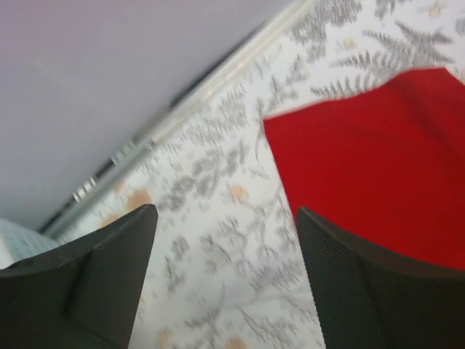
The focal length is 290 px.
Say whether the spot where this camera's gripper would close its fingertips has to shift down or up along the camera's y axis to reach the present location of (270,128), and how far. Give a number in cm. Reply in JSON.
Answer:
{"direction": "up", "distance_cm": 6.3}

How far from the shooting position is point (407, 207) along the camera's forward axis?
214 mm

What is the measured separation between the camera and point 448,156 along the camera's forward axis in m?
0.21

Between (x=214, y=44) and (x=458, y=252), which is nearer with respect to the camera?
(x=458, y=252)

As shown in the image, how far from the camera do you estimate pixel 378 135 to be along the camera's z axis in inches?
9.17

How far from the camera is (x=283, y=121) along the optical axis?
262mm

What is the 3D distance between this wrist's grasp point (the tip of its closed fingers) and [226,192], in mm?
116

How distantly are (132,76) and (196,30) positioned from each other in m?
0.07

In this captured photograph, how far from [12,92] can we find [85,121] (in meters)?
0.06

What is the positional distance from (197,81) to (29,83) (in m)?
0.16

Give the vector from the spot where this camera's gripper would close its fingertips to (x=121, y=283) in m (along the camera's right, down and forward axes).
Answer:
(-0.038, 0.021, -0.045)

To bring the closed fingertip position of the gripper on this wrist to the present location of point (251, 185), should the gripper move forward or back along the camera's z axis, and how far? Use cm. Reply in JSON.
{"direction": "forward", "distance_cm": 11.0}

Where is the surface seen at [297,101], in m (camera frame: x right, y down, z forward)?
(0.065, -0.070, 0.264)

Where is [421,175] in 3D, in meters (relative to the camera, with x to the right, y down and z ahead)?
(0.148, -0.001, 0.215)

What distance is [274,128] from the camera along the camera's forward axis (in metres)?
0.26

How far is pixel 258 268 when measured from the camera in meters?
0.24

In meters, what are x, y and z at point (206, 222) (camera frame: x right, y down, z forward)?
(-0.019, 0.042, 0.265)

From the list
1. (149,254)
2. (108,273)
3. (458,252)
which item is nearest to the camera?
(108,273)

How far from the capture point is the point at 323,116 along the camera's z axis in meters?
0.25

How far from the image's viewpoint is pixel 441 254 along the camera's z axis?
0.660 ft

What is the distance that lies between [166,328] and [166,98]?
0.23 meters

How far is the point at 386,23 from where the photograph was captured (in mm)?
255

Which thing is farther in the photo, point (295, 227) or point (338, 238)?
point (295, 227)

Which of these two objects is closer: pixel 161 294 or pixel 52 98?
pixel 52 98

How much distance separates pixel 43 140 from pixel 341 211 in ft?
0.87

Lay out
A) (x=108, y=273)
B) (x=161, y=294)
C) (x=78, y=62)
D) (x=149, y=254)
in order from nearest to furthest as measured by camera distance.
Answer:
(x=108, y=273), (x=149, y=254), (x=78, y=62), (x=161, y=294)

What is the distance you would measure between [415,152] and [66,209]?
353mm
